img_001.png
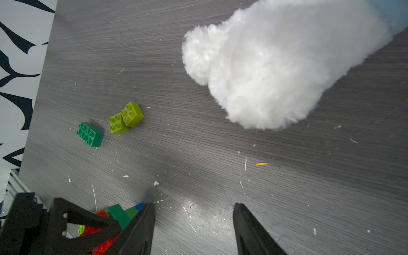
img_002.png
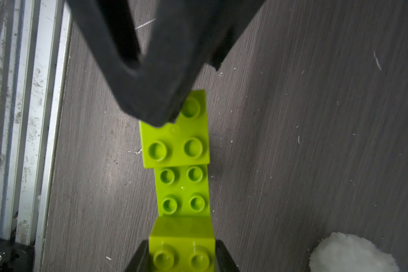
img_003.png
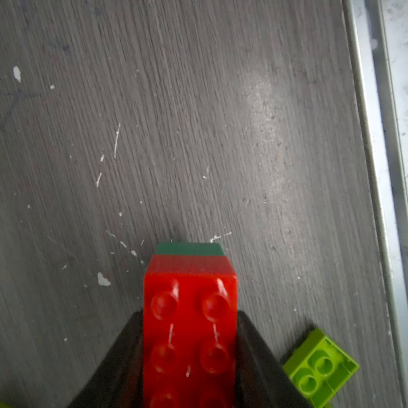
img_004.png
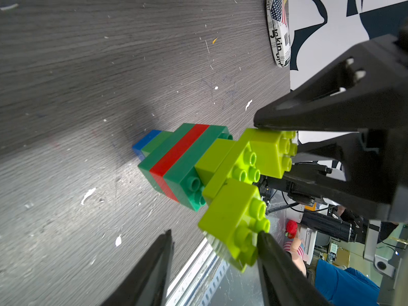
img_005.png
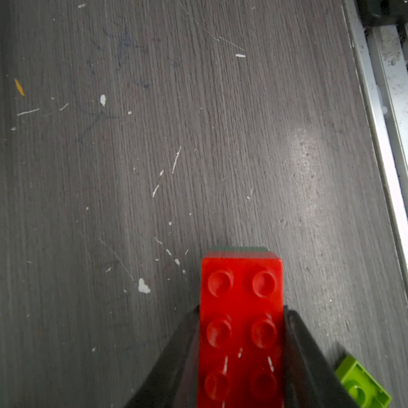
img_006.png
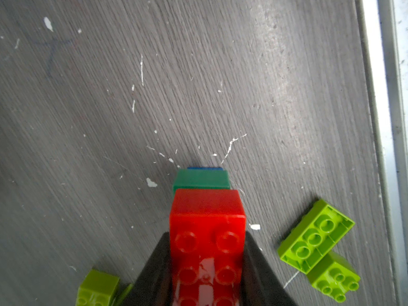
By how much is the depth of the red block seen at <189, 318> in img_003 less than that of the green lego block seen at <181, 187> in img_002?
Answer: 0.025 metres
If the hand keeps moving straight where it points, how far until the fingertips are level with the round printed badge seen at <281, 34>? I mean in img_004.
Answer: ~0.381 metres
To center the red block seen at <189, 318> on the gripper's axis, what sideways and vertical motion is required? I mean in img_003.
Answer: 0.002 metres to the right, 0.025 metres up
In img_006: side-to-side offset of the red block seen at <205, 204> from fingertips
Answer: 0.001 metres to the right
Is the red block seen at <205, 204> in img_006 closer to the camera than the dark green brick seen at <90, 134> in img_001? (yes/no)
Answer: yes
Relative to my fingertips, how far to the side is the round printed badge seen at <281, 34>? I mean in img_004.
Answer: 0.152 metres to the right
